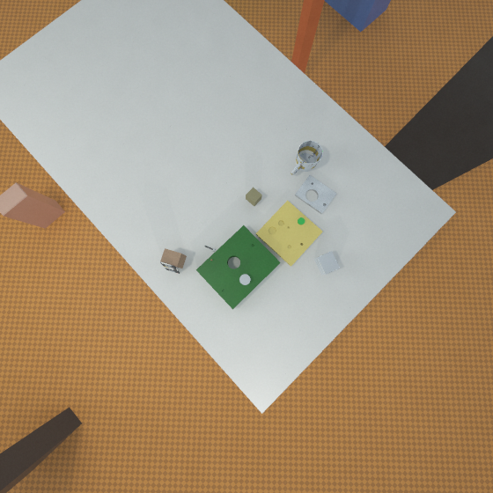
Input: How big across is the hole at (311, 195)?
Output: 1.7 in
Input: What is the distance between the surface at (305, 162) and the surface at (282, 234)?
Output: 9.3 in
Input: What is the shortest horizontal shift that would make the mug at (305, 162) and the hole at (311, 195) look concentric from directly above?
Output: 4.8 in
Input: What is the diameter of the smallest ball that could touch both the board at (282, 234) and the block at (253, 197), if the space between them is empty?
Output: 2.7 in
